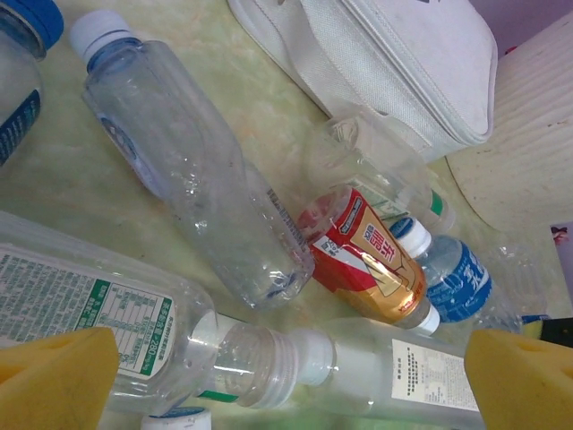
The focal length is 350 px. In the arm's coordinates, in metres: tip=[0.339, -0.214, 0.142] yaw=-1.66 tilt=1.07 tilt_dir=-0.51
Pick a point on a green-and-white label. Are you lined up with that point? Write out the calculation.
Green-and-white label: pixel (81, 309)
Spot straight below the gripper: (189, 339)
Gap right in the picture ≈ -0.043 m
Gap up in the picture ≈ 0.007 m
Picture right, in the arm's axes = (cos(yaw), sin(yaw)) = (cos(-1.66), sin(-1.66)) = (-0.089, -0.996)
Picture up, in the arm's axes = (-sin(yaw), cos(yaw)) = (0.996, -0.089)
Move = gap right × picture right + gap up × picture up = -0.043 × (-0.089, -0.996) + 0.007 × (0.996, -0.089) = (0.011, 0.042) m
Target = tip + move = (0.339, -0.214) + (0.011, 0.042) = (0.350, -0.172) m
Length of the move = √(0.011² + 0.042²) = 0.043 m
Lined up (within 0.02 m)? 0.043 ≥ 0.02, so no
